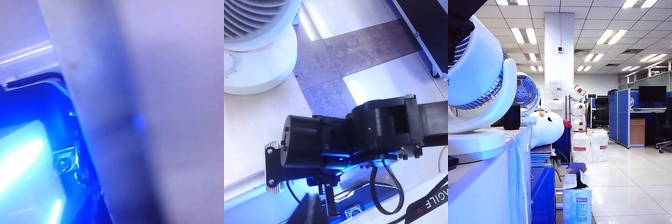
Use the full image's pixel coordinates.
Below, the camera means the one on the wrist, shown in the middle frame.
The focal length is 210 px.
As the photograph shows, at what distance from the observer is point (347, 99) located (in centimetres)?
130.8

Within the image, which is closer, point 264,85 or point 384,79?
point 264,85

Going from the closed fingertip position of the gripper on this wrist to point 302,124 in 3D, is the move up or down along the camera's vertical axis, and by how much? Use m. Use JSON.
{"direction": "up", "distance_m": 0.024}

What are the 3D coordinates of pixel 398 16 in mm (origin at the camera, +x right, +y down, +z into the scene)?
(485, -739, 1659)

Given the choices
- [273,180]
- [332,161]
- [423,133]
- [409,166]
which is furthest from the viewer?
[409,166]

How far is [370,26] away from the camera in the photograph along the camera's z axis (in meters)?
1.568

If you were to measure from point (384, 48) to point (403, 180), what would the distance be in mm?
891

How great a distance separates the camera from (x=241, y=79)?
37.2 centimetres

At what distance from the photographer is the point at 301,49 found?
1373 millimetres

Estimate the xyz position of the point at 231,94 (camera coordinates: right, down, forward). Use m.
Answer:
(-0.201, -0.033, 0.405)

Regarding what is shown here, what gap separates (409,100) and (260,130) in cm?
28.5

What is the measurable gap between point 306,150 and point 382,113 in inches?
3.46

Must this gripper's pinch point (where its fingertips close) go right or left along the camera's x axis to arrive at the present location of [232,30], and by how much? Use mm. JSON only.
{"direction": "left", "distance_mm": 116}

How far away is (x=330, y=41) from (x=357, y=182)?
3.023 feet

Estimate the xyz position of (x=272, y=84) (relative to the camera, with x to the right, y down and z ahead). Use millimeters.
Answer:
(-121, -52, 400)

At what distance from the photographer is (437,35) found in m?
1.343

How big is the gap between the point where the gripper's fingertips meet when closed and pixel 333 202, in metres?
0.256

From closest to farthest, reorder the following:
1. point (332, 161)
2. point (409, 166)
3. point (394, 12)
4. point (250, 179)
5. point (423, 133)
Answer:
point (423, 133) → point (332, 161) → point (250, 179) → point (409, 166) → point (394, 12)

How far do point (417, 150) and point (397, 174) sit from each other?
3.622 ft

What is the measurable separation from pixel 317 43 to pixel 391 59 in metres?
0.526

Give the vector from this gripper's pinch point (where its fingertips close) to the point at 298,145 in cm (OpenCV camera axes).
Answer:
(-2.9, -0.3, 12.6)

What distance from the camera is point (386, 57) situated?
1489 millimetres

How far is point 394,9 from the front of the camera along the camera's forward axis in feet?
5.505

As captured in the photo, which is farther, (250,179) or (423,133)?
(250,179)

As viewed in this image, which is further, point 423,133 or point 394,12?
point 394,12

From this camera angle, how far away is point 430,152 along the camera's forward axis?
1307 millimetres

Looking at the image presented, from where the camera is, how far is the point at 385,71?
4.740ft
